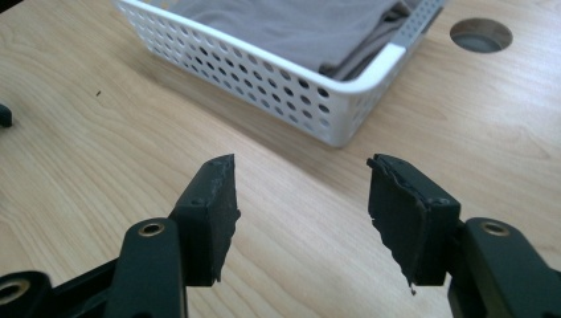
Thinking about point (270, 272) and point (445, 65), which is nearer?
point (270, 272)

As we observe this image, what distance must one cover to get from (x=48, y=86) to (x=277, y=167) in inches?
10.91

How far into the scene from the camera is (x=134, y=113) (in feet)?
0.882

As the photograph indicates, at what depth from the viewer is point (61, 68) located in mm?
322

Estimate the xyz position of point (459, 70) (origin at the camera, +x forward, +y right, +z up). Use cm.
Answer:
(23.9, 15.1, 7.4)

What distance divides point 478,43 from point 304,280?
265 millimetres

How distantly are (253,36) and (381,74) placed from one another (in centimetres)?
15.3

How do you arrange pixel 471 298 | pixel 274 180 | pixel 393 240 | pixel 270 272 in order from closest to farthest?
1. pixel 471 298
2. pixel 393 240
3. pixel 270 272
4. pixel 274 180

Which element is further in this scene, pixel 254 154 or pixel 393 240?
pixel 254 154

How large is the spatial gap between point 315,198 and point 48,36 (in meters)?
0.399

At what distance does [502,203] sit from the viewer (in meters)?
0.181

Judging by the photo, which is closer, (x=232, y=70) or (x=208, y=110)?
(x=232, y=70)

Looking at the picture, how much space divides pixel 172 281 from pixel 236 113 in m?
0.207

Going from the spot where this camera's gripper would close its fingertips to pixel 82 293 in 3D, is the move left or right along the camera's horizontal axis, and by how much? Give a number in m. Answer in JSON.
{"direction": "left", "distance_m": 0.050}

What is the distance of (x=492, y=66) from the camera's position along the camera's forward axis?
236mm

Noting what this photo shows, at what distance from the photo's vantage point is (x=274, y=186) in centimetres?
21.0

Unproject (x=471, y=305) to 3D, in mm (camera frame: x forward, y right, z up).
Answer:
(63, 43, -33)

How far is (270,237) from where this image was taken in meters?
0.191

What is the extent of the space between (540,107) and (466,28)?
0.109 m

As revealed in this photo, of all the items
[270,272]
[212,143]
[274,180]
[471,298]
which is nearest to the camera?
[471,298]

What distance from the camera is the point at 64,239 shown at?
0.697 feet

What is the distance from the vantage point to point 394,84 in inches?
9.54

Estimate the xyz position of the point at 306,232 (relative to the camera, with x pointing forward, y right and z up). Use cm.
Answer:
(18.9, 1.7, -4.9)

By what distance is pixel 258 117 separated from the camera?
24.4 centimetres

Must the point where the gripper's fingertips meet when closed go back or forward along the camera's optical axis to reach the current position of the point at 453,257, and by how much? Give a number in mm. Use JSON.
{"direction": "back", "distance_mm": 42}

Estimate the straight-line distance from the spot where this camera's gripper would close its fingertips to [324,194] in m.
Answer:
0.093

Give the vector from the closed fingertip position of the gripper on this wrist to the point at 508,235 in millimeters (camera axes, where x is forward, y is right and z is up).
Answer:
(-49, 42, -10)
